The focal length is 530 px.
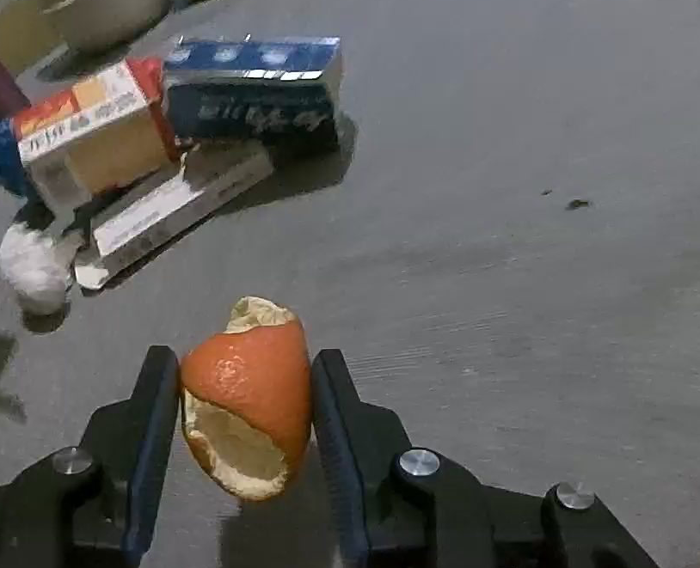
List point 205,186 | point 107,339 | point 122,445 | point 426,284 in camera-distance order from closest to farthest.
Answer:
point 122,445 < point 426,284 < point 107,339 < point 205,186

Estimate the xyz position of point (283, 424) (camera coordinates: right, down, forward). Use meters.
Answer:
(-0.012, 0.028, 0.102)

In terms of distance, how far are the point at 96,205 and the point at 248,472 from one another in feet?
0.801

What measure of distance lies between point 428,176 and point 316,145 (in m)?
0.064

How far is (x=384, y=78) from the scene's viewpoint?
297 mm

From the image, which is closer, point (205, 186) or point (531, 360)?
point (531, 360)

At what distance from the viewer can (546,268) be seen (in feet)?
0.618

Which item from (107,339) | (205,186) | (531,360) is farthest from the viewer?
(205,186)

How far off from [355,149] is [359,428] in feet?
0.641

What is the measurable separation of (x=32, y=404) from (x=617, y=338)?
252 mm

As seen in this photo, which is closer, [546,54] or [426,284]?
[426,284]

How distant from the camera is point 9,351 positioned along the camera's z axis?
24.8 cm

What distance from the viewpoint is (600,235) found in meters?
0.188

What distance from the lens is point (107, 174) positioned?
25.9cm

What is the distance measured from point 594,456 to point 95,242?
0.869ft

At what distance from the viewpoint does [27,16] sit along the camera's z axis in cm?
64.9

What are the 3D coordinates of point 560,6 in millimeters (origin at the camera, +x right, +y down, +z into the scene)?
(146, -171, 291)

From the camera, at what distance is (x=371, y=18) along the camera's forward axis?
1.151 ft

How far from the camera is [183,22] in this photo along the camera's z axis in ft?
1.590

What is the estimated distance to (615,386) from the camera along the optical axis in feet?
0.504

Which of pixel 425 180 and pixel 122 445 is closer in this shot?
pixel 122 445

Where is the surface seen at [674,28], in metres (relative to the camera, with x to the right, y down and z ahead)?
(0.201, -0.137, 0.243)

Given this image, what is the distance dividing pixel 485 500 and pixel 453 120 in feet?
0.710
